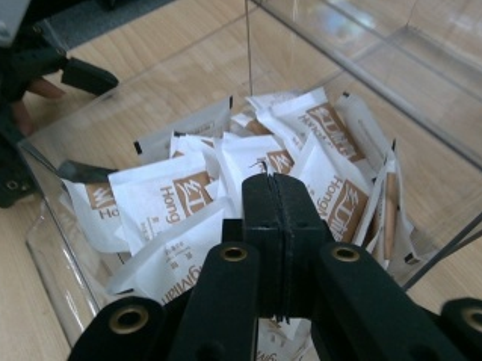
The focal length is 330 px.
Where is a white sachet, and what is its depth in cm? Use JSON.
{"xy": [159, 191], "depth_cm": 16.6}
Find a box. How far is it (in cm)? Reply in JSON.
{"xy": [449, 65], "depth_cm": 28.2}
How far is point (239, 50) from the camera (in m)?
0.198
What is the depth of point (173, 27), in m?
0.329
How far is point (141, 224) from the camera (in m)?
0.157
